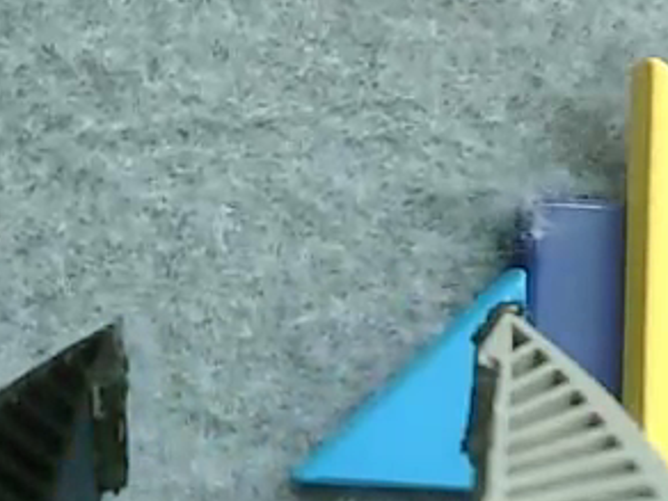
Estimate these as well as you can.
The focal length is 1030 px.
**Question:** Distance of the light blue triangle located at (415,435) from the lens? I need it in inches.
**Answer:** approximately 6.4 inches

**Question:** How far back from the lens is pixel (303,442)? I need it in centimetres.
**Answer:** approximately 16.9 centimetres

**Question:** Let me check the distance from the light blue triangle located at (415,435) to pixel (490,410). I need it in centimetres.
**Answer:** approximately 5.0 centimetres

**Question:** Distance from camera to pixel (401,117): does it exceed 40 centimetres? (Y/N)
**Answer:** N

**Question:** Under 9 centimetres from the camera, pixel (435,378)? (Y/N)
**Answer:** N

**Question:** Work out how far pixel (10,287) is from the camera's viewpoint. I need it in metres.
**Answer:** approximately 0.162 metres

